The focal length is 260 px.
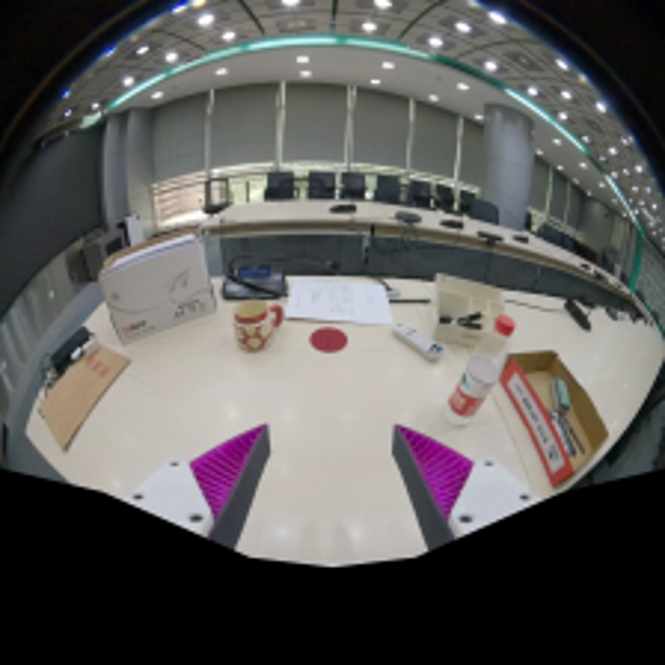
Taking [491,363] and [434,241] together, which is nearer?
[491,363]

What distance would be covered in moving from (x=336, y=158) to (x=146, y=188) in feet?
12.300

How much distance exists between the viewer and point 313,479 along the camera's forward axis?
350 millimetres

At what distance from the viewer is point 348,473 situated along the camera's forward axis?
36.1 centimetres

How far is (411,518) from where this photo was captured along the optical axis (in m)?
0.294

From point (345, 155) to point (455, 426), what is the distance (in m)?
5.217

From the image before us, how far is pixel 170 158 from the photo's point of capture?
3.317 meters

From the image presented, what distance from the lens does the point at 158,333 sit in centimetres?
60.2

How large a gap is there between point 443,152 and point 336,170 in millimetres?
2529

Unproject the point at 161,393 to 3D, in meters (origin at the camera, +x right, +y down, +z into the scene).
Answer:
(-0.367, 0.132, 0.451)

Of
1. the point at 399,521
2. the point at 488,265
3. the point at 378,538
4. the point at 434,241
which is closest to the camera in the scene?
the point at 378,538

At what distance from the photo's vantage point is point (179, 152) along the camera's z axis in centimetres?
331.3

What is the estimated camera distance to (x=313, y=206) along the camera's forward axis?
6.942ft

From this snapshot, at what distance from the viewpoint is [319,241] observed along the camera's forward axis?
210.3 centimetres

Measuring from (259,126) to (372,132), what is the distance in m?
2.192

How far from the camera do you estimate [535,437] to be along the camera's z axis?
0.377 metres

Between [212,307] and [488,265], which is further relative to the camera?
[488,265]

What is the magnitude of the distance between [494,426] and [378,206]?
90.91 inches

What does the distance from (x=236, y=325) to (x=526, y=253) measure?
2.435 meters

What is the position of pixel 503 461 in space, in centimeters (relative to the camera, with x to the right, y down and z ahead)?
(31.5, 24.3, 35.7)

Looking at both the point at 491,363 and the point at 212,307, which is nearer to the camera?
the point at 491,363

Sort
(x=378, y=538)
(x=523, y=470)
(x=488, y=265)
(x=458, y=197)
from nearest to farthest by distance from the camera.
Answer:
(x=378, y=538), (x=523, y=470), (x=488, y=265), (x=458, y=197)

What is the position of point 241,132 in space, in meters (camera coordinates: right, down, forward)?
(-1.700, -3.670, 3.462)
